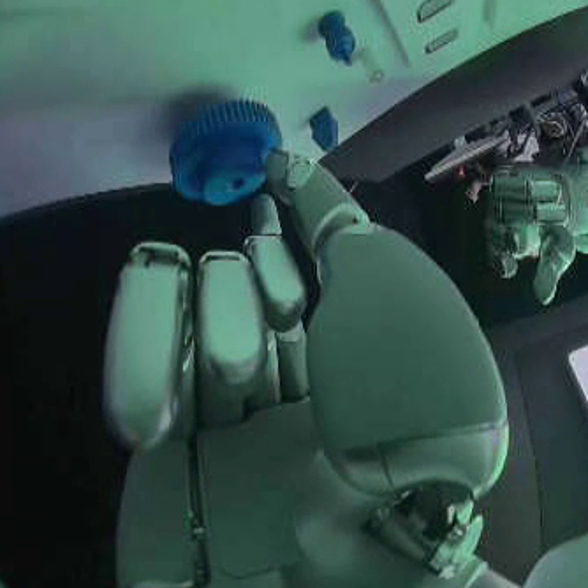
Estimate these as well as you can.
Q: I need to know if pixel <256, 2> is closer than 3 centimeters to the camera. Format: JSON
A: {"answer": false}
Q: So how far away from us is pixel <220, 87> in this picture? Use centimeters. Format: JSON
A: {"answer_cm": 9.6}
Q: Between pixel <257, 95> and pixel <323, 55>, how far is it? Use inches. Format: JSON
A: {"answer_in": 1.6}
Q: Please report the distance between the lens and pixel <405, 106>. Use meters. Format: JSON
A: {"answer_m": 0.195}
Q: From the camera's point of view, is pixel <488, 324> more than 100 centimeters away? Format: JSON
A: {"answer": true}
